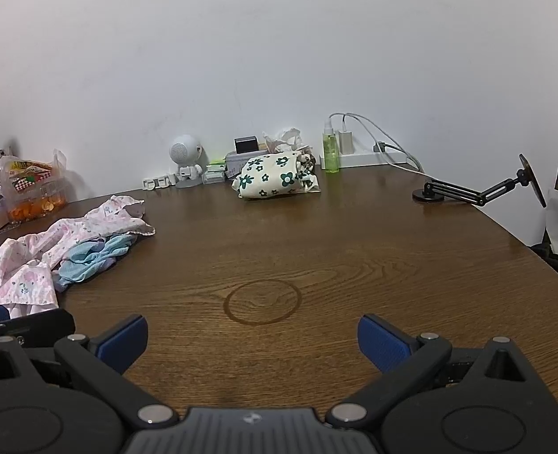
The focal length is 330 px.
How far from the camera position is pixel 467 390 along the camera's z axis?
58mm

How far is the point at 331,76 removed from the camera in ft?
2.508

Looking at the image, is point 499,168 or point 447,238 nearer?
point 447,238

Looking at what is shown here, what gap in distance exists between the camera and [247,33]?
2.393ft

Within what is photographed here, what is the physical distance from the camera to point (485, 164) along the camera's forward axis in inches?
32.34

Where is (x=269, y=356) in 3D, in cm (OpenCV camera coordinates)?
(-0.7, 10.3, 25.1)

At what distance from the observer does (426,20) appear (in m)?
0.688

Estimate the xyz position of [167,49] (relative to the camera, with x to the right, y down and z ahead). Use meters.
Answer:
(-0.283, -0.470, 0.745)

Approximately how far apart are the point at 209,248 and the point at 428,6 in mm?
821

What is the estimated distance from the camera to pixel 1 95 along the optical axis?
76.6 cm

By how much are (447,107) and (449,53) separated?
153 mm

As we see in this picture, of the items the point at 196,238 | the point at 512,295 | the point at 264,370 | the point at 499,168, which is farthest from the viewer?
the point at 499,168

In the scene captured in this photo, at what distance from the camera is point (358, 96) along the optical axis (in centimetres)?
77.9

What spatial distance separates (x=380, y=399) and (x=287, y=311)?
24.8 cm

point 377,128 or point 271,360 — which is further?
point 377,128

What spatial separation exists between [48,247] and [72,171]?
0.549 m

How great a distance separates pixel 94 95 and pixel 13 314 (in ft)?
2.340

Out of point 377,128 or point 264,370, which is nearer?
point 264,370

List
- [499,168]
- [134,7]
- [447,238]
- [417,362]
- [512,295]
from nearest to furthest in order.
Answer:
1. [417,362]
2. [512,295]
3. [447,238]
4. [134,7]
5. [499,168]

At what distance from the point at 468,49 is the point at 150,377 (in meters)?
0.994

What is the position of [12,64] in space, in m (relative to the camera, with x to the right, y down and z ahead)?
(-0.862, -0.556, 0.728)

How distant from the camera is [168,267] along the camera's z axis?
1.361ft

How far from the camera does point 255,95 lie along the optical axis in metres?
0.790
